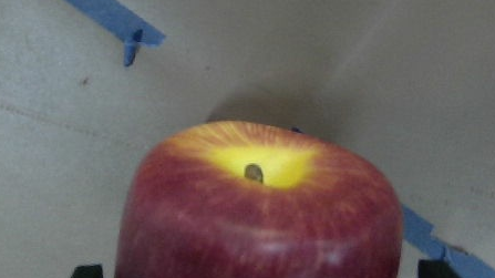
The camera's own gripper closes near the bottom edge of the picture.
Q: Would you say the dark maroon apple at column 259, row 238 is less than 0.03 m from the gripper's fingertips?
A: no
